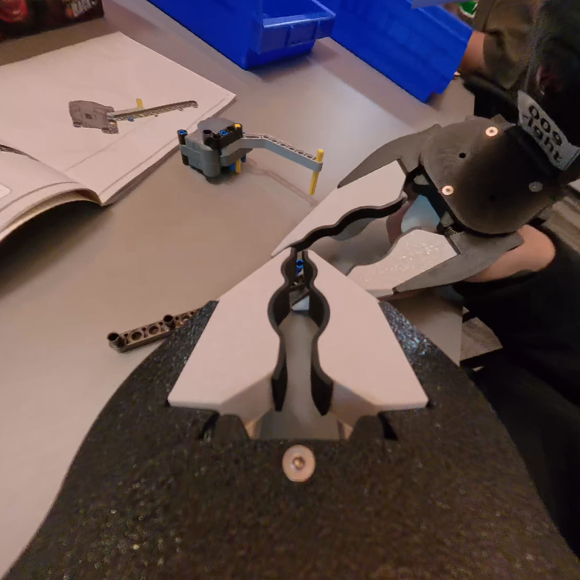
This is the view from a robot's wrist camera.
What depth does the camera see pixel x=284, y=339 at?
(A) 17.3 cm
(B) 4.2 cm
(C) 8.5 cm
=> (A) 17.3 cm
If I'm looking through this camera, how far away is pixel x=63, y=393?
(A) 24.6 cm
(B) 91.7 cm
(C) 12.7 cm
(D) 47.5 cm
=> (C) 12.7 cm
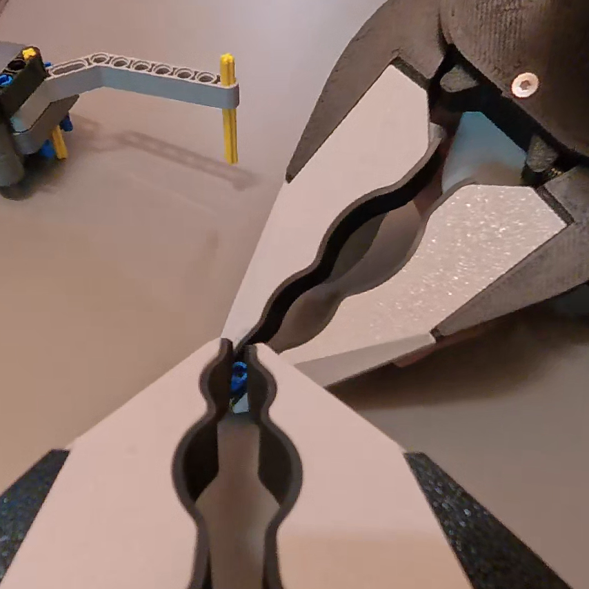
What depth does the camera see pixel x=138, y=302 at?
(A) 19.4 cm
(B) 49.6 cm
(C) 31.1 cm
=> (A) 19.4 cm
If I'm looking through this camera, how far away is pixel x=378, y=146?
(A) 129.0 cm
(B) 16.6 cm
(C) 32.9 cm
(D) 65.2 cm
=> (B) 16.6 cm
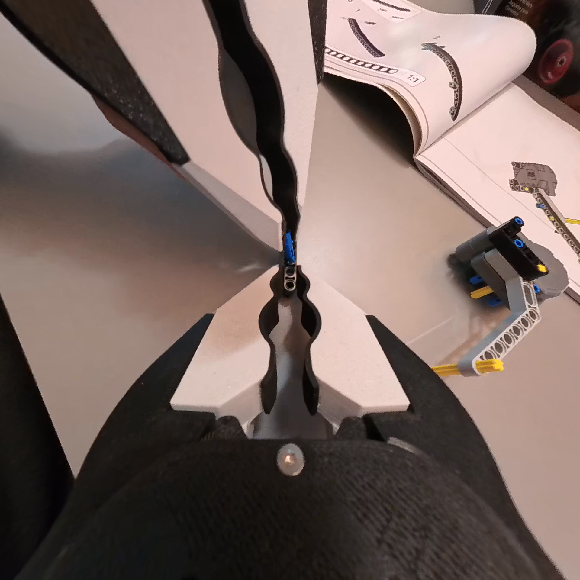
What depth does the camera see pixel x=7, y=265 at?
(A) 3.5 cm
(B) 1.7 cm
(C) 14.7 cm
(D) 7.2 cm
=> (C) 14.7 cm
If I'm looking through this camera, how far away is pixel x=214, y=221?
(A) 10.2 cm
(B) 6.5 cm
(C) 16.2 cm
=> (C) 16.2 cm
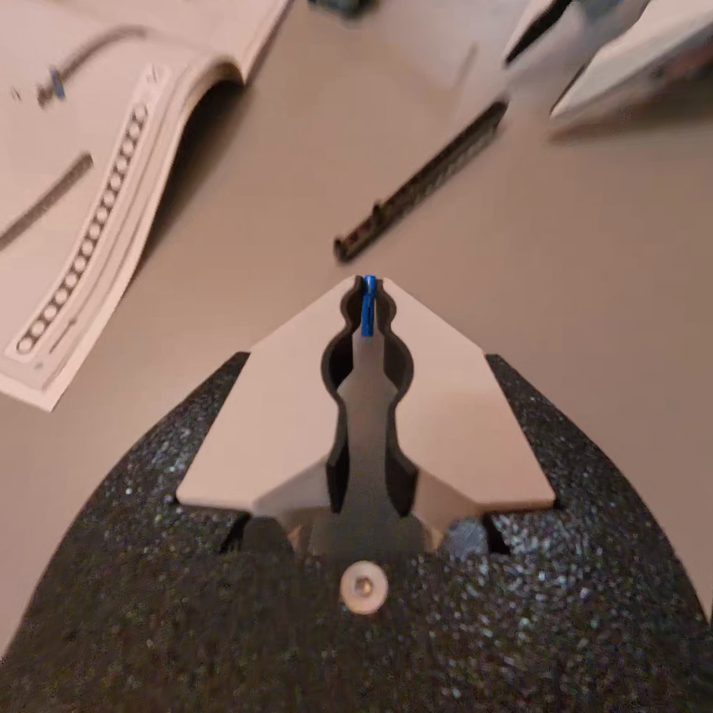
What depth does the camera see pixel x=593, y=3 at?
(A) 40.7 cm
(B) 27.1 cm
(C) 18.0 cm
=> (C) 18.0 cm
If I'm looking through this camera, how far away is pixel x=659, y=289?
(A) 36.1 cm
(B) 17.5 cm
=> (B) 17.5 cm
